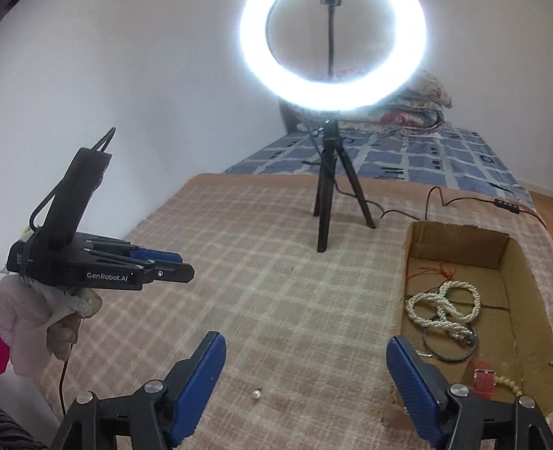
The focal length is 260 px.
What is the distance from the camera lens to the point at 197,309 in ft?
1.134

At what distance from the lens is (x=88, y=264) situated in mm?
151

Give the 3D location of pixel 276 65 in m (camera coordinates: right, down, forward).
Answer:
(-0.006, -0.244, 0.342)

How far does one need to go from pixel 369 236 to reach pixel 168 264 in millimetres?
322

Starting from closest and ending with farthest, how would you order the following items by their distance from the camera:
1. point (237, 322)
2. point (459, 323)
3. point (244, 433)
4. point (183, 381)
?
point (183, 381), point (244, 433), point (459, 323), point (237, 322)

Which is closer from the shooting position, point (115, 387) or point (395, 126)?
point (115, 387)

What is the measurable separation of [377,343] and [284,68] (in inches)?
15.43

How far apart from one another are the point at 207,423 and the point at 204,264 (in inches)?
10.65

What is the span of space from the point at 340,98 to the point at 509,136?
1563mm

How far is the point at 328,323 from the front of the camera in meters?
0.287

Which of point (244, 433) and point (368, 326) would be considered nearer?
point (244, 433)

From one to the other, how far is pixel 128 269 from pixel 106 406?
131mm

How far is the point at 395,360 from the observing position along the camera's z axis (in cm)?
9.0

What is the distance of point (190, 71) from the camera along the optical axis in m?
0.698

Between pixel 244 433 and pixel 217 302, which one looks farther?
pixel 217 302

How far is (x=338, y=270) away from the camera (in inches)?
14.24

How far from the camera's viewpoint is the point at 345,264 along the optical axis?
371 millimetres

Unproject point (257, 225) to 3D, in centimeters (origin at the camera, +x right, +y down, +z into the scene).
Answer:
(-3.6, 0.0, 51.1)

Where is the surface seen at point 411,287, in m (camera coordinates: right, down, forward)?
(0.173, 0.076, 0.296)

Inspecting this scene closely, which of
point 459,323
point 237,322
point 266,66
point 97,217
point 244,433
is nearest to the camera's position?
point 244,433

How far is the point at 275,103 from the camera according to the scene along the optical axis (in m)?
1.157

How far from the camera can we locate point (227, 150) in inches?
36.88

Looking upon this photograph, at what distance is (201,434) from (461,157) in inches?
42.10
